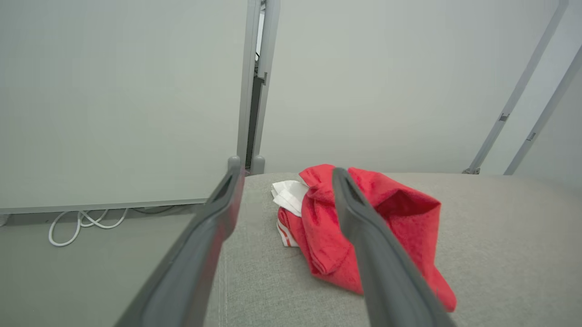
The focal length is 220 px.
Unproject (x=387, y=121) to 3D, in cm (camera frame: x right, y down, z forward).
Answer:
(35.2, -14.7, 79.1)

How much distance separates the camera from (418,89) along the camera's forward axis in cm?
75.3

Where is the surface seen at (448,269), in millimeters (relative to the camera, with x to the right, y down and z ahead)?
(193, 130, 261)

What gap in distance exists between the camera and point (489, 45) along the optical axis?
28.71 inches

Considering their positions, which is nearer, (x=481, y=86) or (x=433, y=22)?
(x=433, y=22)

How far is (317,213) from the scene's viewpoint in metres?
0.240

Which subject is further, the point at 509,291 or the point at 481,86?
the point at 481,86

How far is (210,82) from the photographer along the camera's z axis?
1.883 ft

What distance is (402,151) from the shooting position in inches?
34.87

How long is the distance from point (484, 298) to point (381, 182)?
0.556ft

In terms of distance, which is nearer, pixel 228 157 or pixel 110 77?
pixel 110 77

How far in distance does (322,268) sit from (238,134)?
532 mm

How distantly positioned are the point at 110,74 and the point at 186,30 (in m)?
0.203

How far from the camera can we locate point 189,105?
0.586 m

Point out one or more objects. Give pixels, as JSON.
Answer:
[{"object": "loose white cable", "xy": [84, 222]}]

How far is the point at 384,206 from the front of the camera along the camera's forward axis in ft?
0.780

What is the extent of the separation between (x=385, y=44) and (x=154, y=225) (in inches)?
35.86

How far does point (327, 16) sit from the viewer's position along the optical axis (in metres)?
0.569
